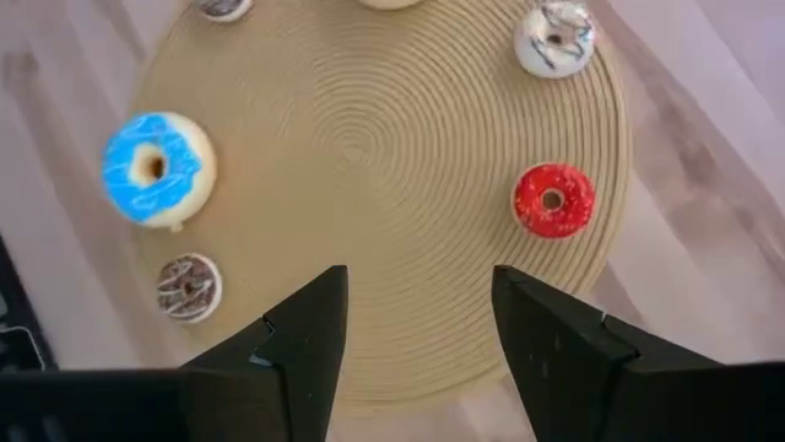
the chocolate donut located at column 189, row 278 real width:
5 centimeters
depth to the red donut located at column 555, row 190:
25 centimeters
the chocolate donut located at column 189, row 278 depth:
28 centimeters
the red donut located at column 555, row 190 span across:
5 centimeters
